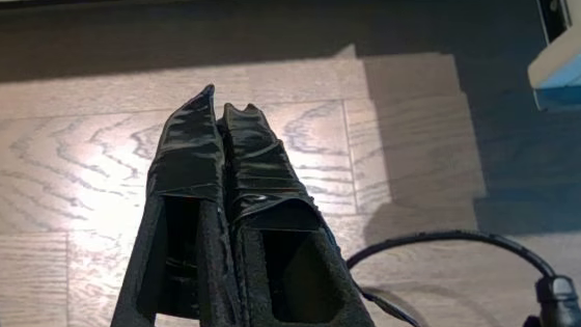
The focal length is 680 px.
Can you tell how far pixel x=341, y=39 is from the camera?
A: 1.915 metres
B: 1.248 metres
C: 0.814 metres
C: 0.814 metres
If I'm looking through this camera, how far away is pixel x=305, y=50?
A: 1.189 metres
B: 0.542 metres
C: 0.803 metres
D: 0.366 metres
C: 0.803 metres
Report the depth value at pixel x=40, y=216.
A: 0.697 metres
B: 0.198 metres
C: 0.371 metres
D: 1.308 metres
A: 0.697 metres
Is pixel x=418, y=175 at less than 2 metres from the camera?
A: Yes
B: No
A: Yes
